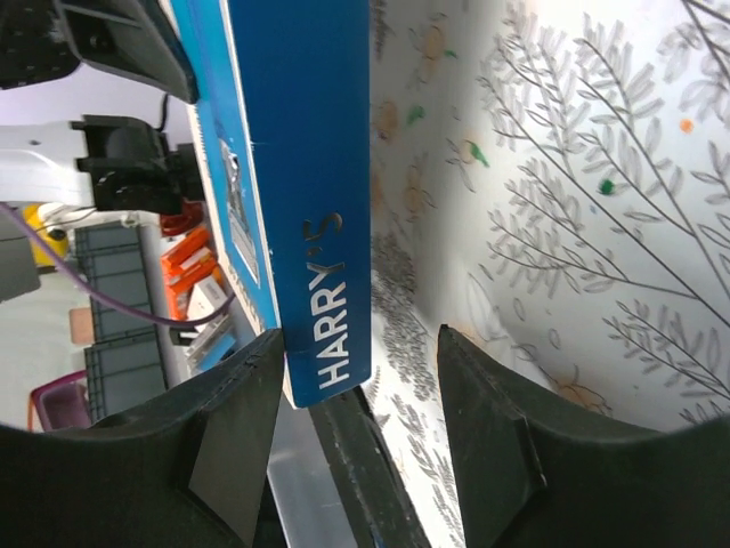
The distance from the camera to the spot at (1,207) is 38.5 cm.
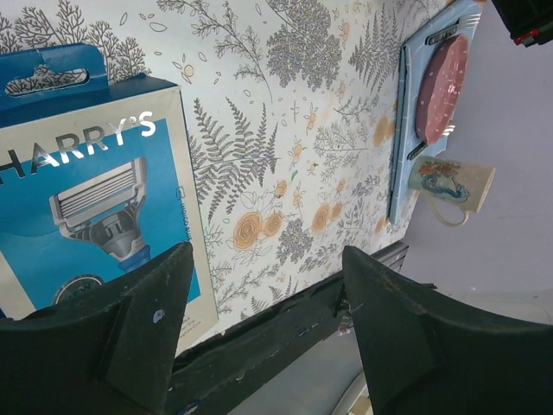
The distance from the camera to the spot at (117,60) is 18.4 cm.
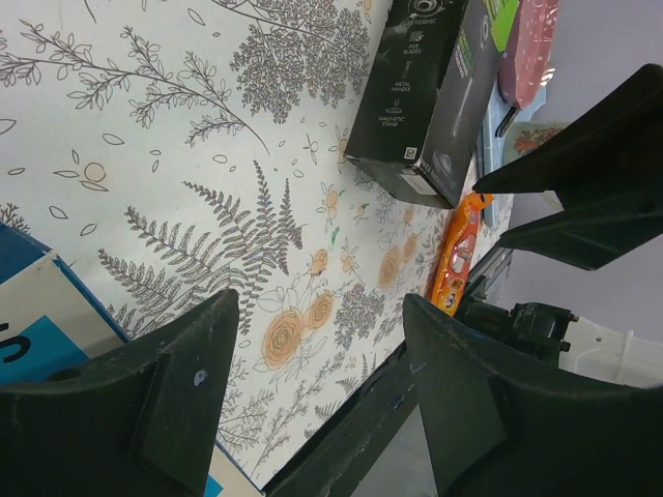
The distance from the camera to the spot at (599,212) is 24.0 cm.
